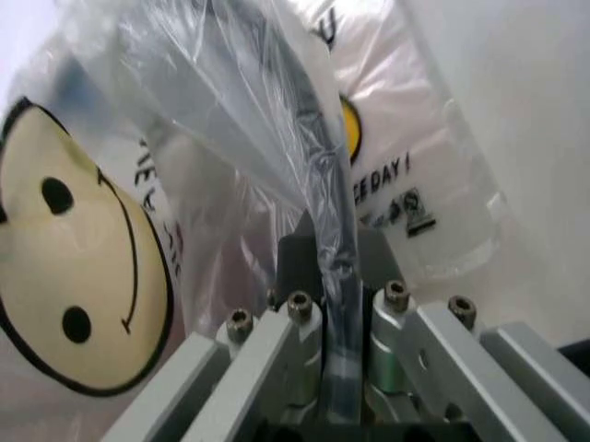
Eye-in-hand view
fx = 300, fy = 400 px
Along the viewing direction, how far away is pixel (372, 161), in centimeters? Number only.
38.5
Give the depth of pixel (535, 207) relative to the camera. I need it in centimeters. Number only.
36.0
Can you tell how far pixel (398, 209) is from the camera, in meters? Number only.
0.389
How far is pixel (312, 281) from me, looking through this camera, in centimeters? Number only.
10.4
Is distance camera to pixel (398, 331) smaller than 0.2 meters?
Yes.
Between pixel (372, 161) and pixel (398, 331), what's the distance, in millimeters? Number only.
315
